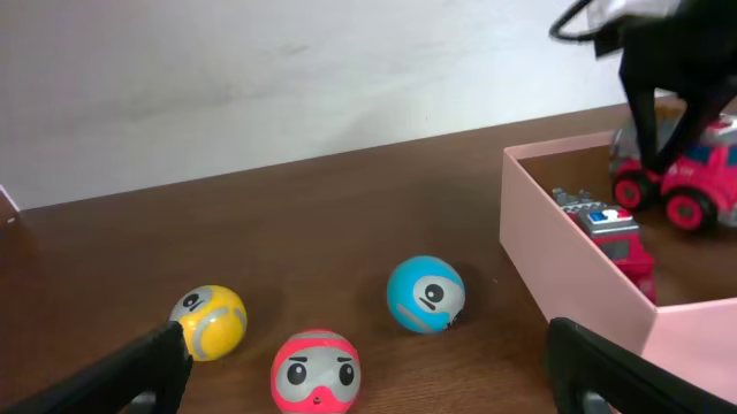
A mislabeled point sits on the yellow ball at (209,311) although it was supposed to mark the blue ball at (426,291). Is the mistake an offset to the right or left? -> Left.
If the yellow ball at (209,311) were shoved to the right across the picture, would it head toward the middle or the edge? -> The middle.
